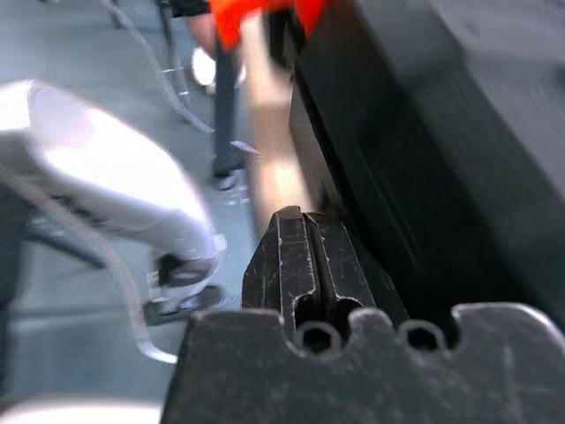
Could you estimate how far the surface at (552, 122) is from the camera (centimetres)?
That's 7.2 cm.
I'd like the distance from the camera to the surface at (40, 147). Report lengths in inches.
That's 10.4 in.
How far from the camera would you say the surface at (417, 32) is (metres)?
Approximately 0.080 m.
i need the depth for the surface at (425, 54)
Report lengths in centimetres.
It's 7.8 cm away.
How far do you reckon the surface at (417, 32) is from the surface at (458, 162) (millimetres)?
34 mm
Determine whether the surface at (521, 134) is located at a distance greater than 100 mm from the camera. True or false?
false
